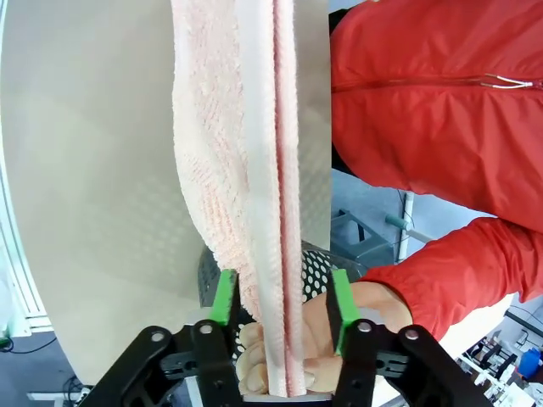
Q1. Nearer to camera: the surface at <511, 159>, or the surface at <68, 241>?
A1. The surface at <511, 159> is in front.

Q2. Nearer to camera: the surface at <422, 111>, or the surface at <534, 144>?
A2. The surface at <534, 144> is in front.

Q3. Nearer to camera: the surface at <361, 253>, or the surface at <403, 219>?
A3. The surface at <361, 253> is in front.

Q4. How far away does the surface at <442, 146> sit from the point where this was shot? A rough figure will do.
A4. The camera is 37 cm from the surface at <442, 146>.

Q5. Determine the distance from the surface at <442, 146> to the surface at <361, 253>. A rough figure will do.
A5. Best guess: 102 cm.

